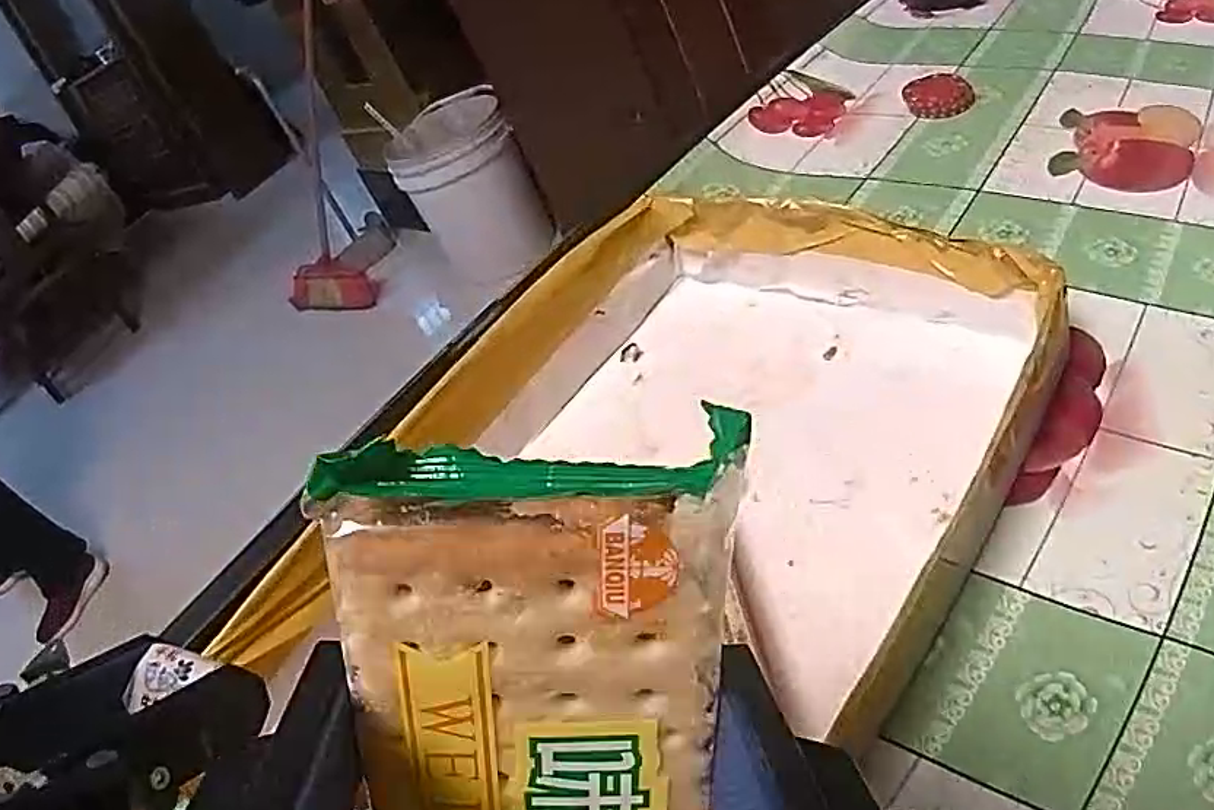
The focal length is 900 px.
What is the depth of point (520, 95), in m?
1.752
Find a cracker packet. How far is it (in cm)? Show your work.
Location: (531, 616)
Opposite edges: (355, 705), (713, 717)
Size in the image = √((713 − 355)² + (717 − 705)²) = 358 px
Actual size ≈ 4.5 cm
Depth = focal length × actual size ÷ size in the image = 900 × 4.5 ÷ 358 = 11.3 cm
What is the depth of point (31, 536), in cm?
183.8
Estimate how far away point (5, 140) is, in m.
2.636
